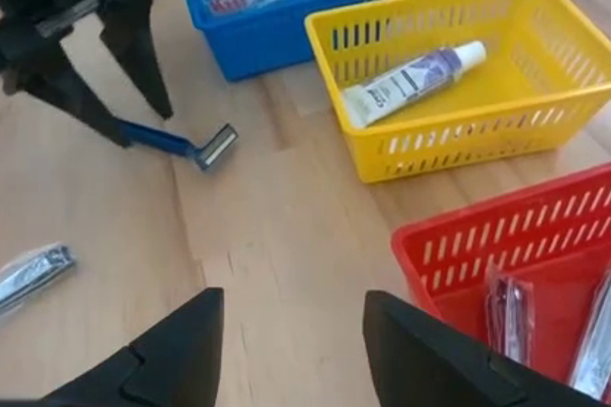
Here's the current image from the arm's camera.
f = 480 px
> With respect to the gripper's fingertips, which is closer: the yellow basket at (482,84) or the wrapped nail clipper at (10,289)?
The wrapped nail clipper
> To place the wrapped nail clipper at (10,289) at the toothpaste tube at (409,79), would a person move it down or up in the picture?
Up
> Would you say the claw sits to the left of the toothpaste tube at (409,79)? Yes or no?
Yes
